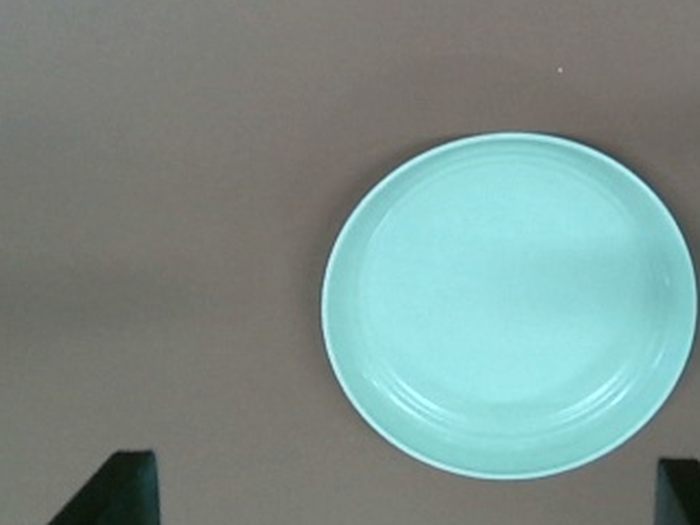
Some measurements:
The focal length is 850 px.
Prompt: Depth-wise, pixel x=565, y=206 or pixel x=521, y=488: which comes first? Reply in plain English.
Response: Pixel x=565, y=206, I think.

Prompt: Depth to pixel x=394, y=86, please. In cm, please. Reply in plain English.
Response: Pixel x=394, y=86 sits about 43.7 centimeters away.

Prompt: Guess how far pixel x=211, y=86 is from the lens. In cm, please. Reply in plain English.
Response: 45.1 centimeters, roughly.

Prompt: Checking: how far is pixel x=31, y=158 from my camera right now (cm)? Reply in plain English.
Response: I'd say 48.0 centimeters.

